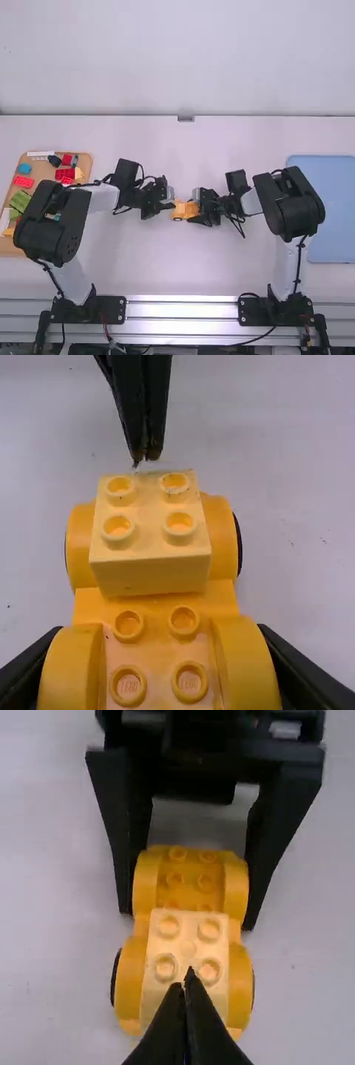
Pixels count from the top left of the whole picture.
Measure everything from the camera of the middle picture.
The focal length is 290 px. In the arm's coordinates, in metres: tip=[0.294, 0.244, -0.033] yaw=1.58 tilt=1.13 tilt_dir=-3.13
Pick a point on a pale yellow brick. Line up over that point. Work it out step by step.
Pale yellow brick: at (148, 519)
Spot straight below the gripper: (162, 642)
Error right in the image ~ -0.004 m
Error up in the image ~ 0.024 m
Image right, in the arm's axes = (cos(yaw), sin(yaw)) = (cos(1.58), sin(1.58)) = (-0.009, 1.000)
Image up, in the arm's axes = (-sin(yaw), cos(yaw)) = (-1.000, -0.009)
Move = error right * image right + error up * image up = -0.004 * (-0.009, 1.000) + 0.024 * (-1.000, -0.009) = (-0.024, -0.004) m
Target = tip + move = (0.294, 0.244) + (-0.024, -0.004) = (0.270, 0.240) m
Distance to move = sqrt((-0.024)**2 + (-0.004)**2) = 0.024 m
Lined up before moving (within 0.02 m)? 0.024 >= 0.02, so no
